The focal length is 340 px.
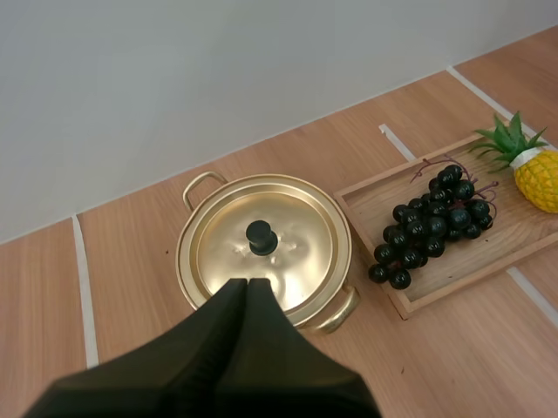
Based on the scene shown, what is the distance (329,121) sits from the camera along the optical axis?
516 millimetres

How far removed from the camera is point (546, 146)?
1.461ft

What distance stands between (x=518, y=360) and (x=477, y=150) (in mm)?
255

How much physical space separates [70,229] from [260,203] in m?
0.283

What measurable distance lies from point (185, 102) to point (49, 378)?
0.336 meters

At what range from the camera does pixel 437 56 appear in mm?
522

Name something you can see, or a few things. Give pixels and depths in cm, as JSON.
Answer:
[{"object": "gold pot", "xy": [187, 262], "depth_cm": 32.9}]

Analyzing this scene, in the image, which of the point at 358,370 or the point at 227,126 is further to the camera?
the point at 227,126

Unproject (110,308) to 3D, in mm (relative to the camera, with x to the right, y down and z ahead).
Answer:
(-200, 121, 391)

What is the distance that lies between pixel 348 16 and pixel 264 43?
10.9 centimetres

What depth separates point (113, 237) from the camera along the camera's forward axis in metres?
0.444

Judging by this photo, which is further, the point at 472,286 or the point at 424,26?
the point at 424,26

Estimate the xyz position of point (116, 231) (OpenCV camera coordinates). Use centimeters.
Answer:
(-22.1, 3.6, 44.9)

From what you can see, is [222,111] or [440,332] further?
[222,111]

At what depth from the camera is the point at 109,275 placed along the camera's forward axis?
16.31 inches

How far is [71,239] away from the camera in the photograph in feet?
1.474

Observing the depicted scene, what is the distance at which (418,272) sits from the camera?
36.5cm

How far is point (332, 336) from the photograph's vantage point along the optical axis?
1.142 feet
